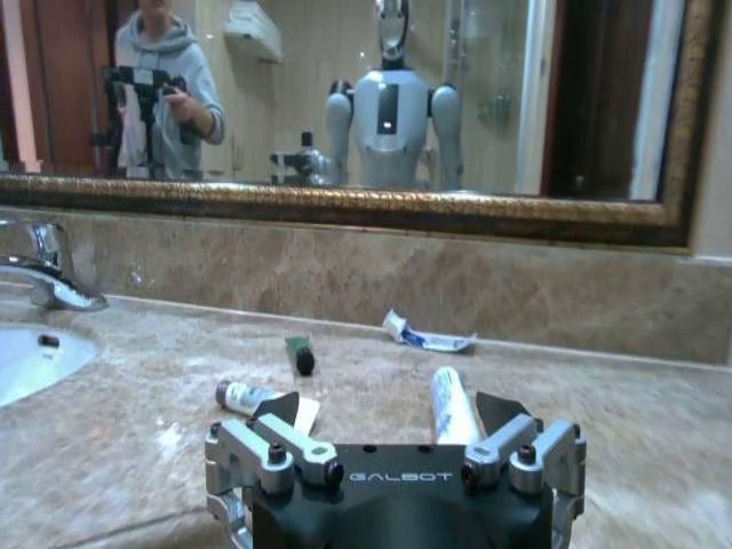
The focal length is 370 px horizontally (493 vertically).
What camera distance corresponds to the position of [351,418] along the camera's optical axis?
40.5cm

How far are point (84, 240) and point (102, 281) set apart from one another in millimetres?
72

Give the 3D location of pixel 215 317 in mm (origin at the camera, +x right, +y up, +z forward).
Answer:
(-276, -48, 670)

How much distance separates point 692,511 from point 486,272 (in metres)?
0.344

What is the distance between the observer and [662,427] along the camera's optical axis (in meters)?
0.411

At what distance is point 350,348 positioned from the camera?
56.9 centimetres

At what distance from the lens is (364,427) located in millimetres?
391

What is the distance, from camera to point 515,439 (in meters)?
0.143

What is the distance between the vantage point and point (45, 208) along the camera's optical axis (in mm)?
759

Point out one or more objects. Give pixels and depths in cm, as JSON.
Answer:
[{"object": "white tube", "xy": [453, 407], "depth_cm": 35.0}, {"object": "green stick", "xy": [300, 353], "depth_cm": 48.4}, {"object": "small tube", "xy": [246, 397], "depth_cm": 39.3}]

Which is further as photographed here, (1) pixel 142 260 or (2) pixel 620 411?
(1) pixel 142 260

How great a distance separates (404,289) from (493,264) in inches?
5.79

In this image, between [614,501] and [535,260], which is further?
[535,260]

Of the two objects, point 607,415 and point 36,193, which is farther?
point 36,193

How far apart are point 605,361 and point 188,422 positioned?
1.873 feet

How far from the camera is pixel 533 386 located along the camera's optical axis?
0.487 metres

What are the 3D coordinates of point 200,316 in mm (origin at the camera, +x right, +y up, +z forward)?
(-302, -46, 667)

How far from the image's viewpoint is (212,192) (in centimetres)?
66.2
